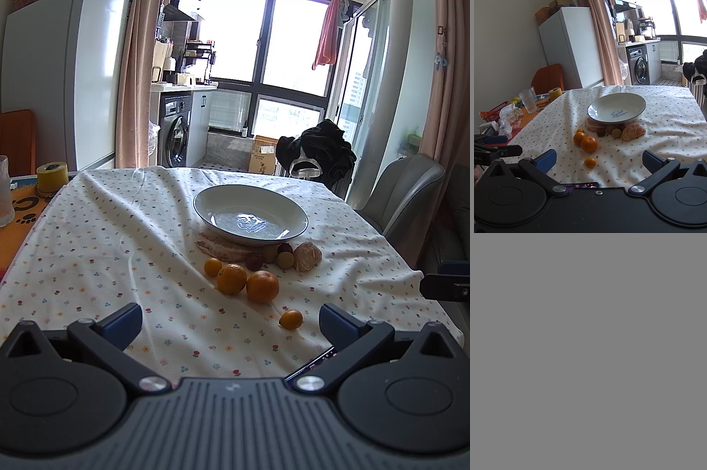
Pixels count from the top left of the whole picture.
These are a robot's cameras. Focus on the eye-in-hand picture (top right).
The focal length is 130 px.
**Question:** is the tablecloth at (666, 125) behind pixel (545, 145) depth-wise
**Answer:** nope

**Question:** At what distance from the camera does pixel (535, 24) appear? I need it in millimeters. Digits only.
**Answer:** 1243

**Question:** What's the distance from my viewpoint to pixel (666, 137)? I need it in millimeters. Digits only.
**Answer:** 319

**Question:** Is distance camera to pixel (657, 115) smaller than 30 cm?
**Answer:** nope

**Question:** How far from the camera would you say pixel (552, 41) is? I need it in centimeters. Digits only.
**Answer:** 124.3

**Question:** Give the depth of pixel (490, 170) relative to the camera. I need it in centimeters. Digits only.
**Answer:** 6.4

